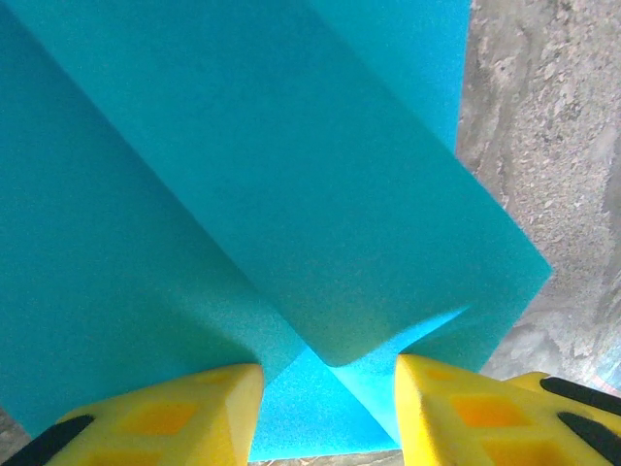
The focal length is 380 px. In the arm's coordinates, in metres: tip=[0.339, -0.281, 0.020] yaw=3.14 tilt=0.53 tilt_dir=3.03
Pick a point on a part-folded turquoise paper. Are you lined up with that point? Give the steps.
Part-folded turquoise paper: pixel (236, 186)
Spot straight below the gripper: (312, 366)
Offset right in the image ≈ -0.014 m
Offset up in the image ≈ 0.052 m
Image right, in the arm's axes = (cos(yaw), sin(yaw)) = (cos(3.14), sin(3.14)) = (-1.000, 0.002)
Image up, in the arm's axes = (-sin(yaw), cos(yaw)) = (-0.002, -1.000)
Move = offset right * image right + offset up * image up = -0.014 * (-1.000, 0.002) + 0.052 * (-0.002, -1.000) = (0.014, -0.052) m
Target = tip + move = (0.339, -0.281) + (0.014, -0.052) = (0.353, -0.333) m
Length of the move = sqrt(0.014^2 + (-0.052)^2) = 0.054 m
Lined up (within 0.02 m)? 0.054 >= 0.02, so no
